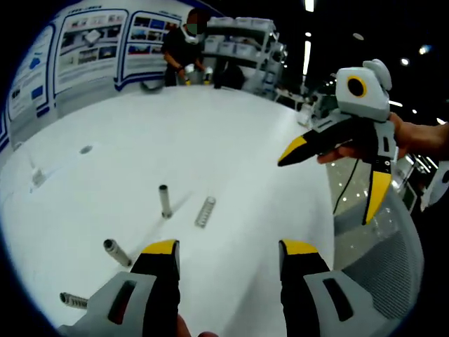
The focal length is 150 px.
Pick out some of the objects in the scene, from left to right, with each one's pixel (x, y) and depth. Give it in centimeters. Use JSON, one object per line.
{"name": "metal cylinder", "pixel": [111, 246], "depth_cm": 9.5}
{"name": "metal cylinder", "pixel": [167, 212], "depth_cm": 19.1}
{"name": "white storage bin", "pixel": [226, 48], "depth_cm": 182.9}
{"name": "white storage bin", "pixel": [243, 50], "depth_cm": 174.4}

